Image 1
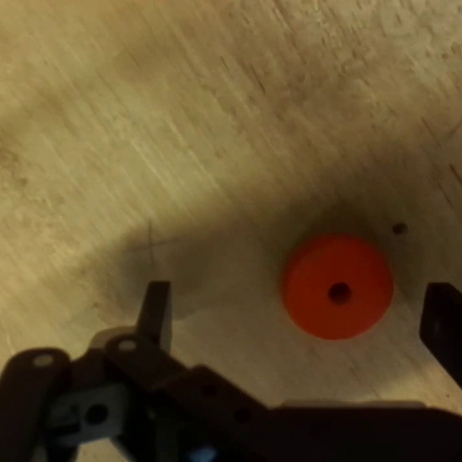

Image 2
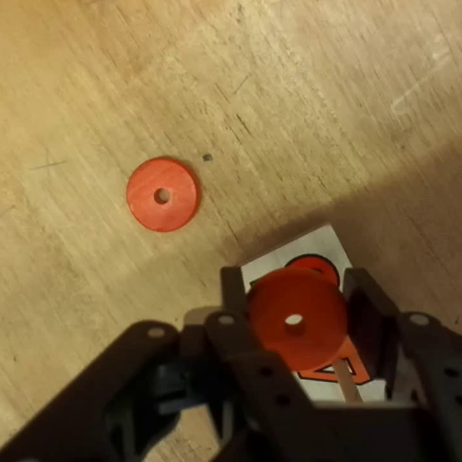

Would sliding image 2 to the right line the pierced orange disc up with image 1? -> yes
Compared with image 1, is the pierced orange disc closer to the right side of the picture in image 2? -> no
